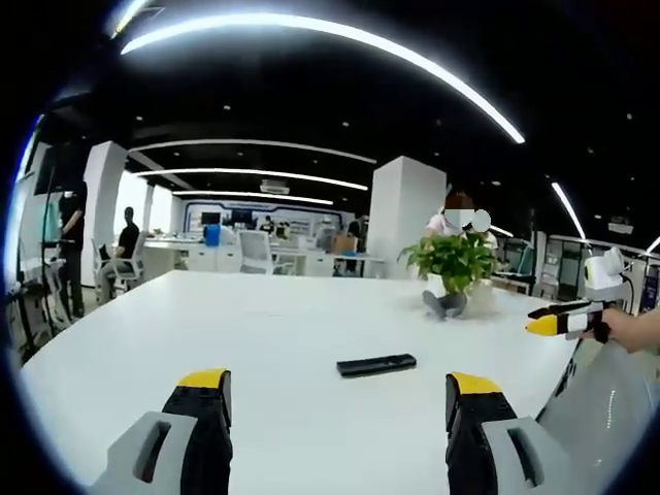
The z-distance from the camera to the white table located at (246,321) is 49.9 centimetres.
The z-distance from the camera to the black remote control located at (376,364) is 35.1 centimetres.
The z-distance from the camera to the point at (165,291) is 58.7 centimetres.
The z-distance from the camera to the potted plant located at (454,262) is 70.7 centimetres.
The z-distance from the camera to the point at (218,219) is 447.5 centimetres.
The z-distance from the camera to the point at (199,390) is 7.2 centimetres.
